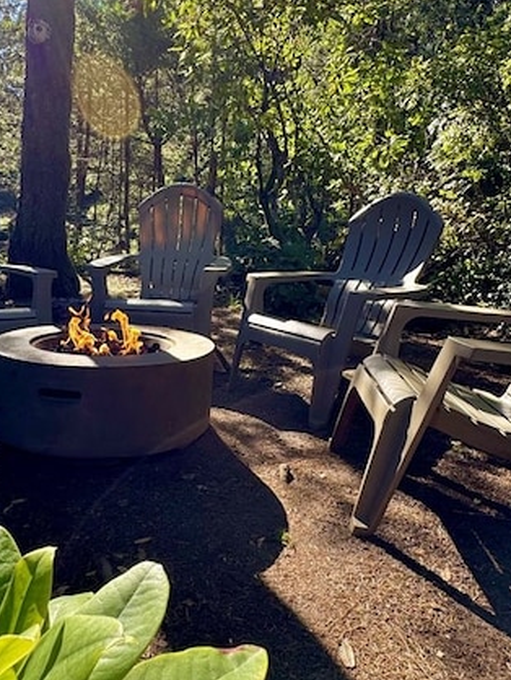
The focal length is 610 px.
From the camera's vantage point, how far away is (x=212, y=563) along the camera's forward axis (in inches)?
81.8

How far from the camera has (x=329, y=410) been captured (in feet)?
11.3

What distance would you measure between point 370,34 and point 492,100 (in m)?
1.92

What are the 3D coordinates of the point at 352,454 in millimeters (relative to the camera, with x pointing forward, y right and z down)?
(3063, 454, 542)

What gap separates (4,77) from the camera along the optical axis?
35.9 ft

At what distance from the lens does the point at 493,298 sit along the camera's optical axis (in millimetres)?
5395

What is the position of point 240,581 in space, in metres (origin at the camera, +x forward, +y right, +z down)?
(2.00, -0.06, 0.76)

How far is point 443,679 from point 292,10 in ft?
17.8

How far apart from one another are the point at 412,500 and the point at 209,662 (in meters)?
2.19

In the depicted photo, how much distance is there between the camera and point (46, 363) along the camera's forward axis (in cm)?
243

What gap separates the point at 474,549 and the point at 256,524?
78 centimetres

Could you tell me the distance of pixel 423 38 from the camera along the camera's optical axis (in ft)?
25.2

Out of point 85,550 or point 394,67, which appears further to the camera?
point 394,67

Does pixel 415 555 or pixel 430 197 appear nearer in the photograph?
pixel 415 555

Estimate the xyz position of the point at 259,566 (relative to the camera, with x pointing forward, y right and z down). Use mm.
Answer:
(2083, 2, 741)

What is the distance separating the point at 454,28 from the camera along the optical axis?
731cm

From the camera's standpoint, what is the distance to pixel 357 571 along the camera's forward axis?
2.11 metres

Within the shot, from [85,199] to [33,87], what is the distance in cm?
900

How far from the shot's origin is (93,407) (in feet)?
8.04

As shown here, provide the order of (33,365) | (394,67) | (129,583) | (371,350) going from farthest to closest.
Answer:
(394,67), (371,350), (33,365), (129,583)

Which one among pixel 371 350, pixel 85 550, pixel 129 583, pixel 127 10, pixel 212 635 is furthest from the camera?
pixel 127 10

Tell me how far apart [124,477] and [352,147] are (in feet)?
14.0

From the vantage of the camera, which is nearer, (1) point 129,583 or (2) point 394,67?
(1) point 129,583
